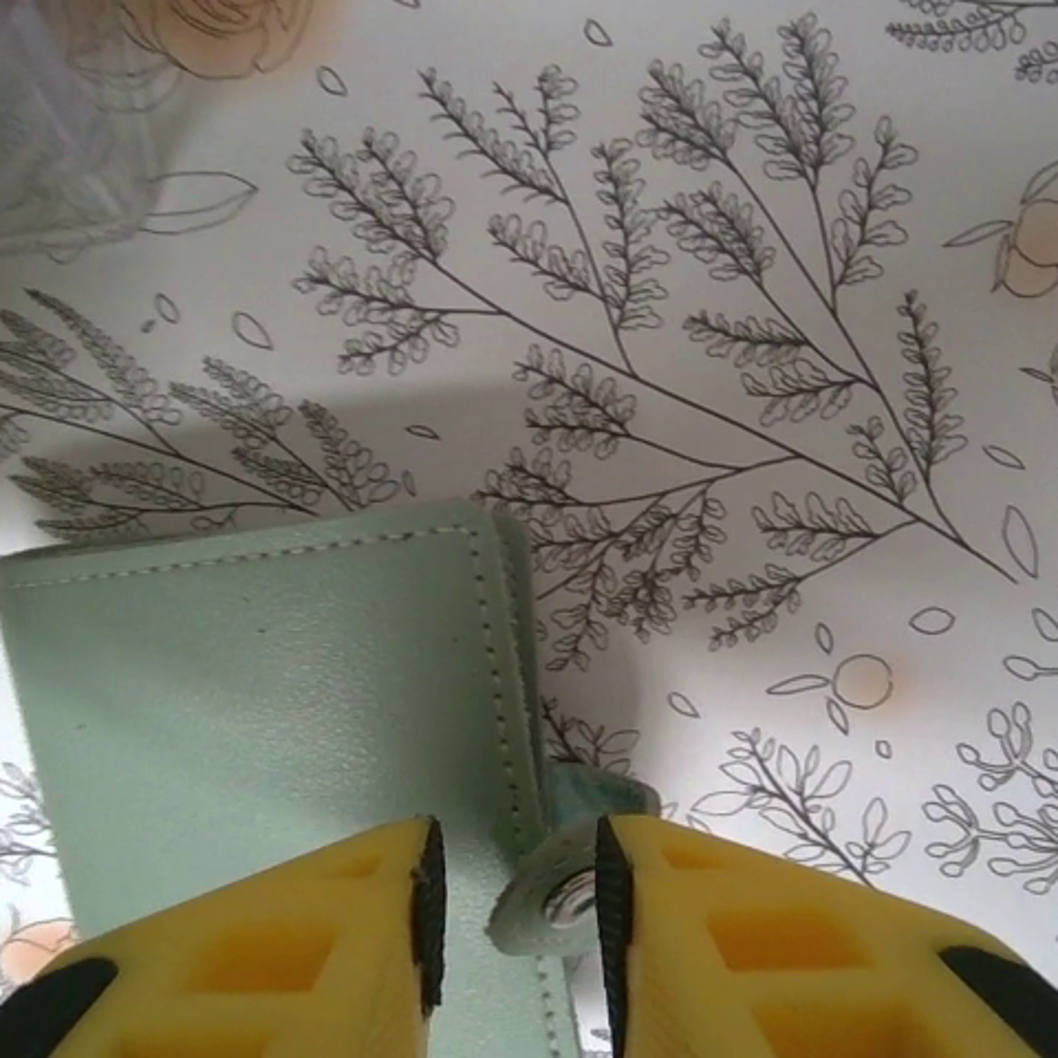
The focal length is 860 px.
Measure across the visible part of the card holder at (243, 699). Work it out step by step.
Actual span ≈ 7.9 cm
Edges: (53, 832), (590, 771)
Span in pixels = √((590 − 53)² + (832 − 771)²) = 540 px
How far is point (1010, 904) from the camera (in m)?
0.138
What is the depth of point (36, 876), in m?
0.146
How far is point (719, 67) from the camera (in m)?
0.118
